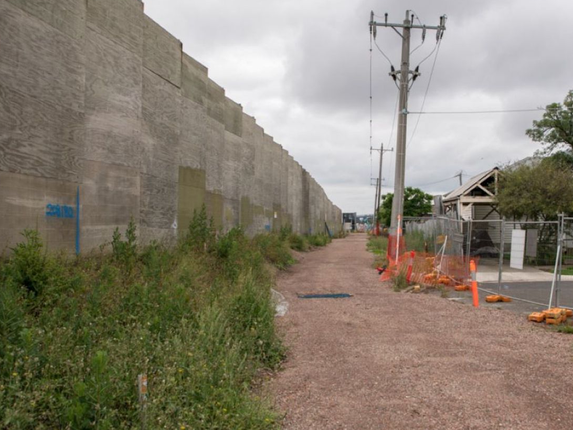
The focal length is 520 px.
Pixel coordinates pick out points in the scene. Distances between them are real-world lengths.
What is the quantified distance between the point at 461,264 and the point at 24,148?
11.3 metres

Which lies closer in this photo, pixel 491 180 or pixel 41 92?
pixel 41 92

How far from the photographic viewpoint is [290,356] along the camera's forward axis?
7.11 meters

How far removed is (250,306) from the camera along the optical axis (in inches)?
298

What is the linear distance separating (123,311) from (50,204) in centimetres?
436

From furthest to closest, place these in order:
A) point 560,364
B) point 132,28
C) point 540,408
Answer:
point 132,28, point 560,364, point 540,408

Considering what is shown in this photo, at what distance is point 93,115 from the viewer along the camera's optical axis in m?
11.0

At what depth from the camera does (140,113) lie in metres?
12.7

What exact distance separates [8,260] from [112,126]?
4.33 meters

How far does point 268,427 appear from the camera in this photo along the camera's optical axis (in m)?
4.45

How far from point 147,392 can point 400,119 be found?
17.3m

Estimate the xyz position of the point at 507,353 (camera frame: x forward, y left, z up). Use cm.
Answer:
(707, -312, -195)

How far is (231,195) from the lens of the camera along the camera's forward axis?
21216mm

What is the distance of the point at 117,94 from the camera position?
11738 millimetres

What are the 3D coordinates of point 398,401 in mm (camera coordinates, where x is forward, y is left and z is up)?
(5162, -1132, -1882)

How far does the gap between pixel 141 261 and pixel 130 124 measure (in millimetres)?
3294

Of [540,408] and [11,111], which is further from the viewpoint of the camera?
[11,111]

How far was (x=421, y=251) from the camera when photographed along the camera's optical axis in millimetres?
21599

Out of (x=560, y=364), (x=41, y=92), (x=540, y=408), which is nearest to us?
(x=540, y=408)

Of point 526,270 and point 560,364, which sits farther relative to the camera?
point 526,270

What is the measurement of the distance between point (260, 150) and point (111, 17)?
1571 cm

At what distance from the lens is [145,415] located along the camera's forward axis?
381 cm

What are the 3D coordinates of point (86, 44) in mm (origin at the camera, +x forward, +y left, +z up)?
(10605, 3887, 3330)
